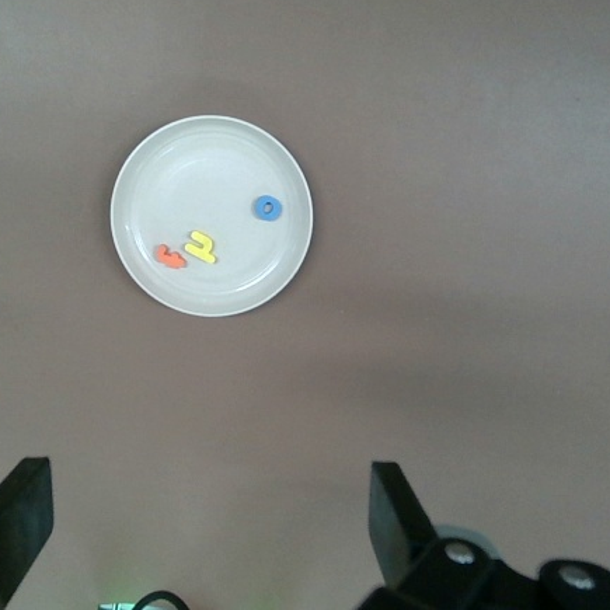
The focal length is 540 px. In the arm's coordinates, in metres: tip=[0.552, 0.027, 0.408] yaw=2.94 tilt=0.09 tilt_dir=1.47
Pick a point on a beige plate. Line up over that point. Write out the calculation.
Beige plate: at (205, 153)
Going straight down, the gripper lands at: (233, 251)
Gap right in the image ≈ -0.026 m
Gap up in the image ≈ 0.099 m
Image right, in the arm's axes = (cos(yaw), sin(yaw)) = (cos(2.94), sin(2.94)) = (-0.980, 0.200)
Image up, in the arm's axes = (-sin(yaw), cos(yaw)) = (-0.200, -0.980)
Move = gap right · image right + gap up · image up = -0.026 · (-0.980, 0.200) + 0.099 · (-0.200, -0.980) = (0.006, -0.102) m
New position = tip + move = (0.552, 0.027) + (0.006, -0.102) = (0.558, -0.075) m
Distance to move = √(0.006² + (-0.102)²) = 0.102 m
Already lined up (within 0.02 m)? 0.102 ≥ 0.02, so no
